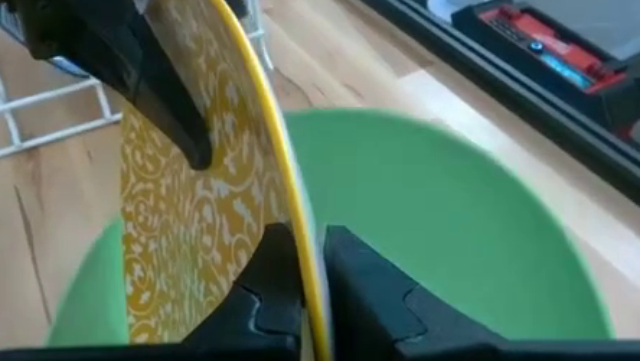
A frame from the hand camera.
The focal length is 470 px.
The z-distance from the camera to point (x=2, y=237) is 0.281 metres.
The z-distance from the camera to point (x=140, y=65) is 0.136 metres.
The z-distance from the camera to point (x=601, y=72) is 1.144 metres.
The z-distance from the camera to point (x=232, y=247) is 0.126 metres.
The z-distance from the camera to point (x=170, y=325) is 0.151 metres.
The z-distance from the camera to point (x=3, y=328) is 0.245 metres.
